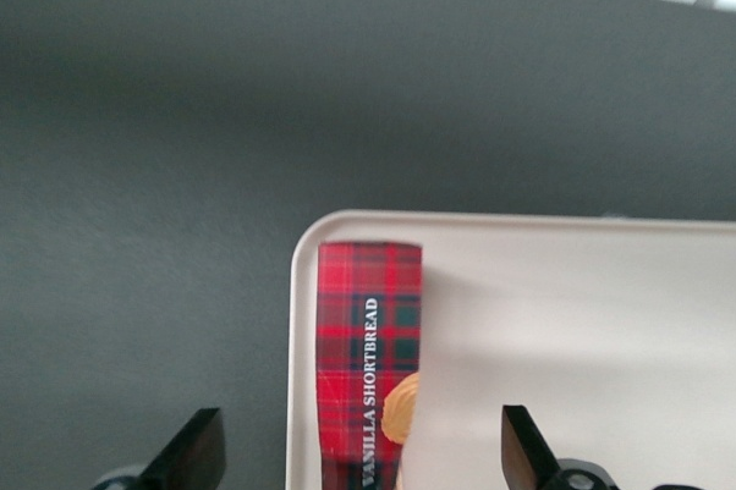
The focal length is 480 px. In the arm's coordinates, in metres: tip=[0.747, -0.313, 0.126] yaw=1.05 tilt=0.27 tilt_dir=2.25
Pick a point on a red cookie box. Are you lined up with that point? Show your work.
Red cookie box: pixel (369, 374)
Going straight down, the gripper lands at: (358, 403)
Offset right in the image ~ 0.004 m
Offset up in the image ~ 0.011 m
Image right, in the arm's axes = (cos(yaw), sin(yaw)) = (cos(1.05), sin(1.05)) = (0.498, 0.867)
Image up, in the arm's axes = (-sin(yaw), cos(yaw)) = (-0.867, 0.498)
Move = offset right * image right + offset up * image up = 0.004 * (0.498, 0.867) + 0.011 * (-0.867, 0.498) = (-0.008, 0.009) m
Goal = tip + move = (0.747, -0.313) + (-0.008, 0.009) = (0.739, -0.304) m
Length of the move = sqrt((-0.008)**2 + 0.009**2) = 0.012 m
Lined up (within 0.02 m)? 0.012 < 0.02, so yes
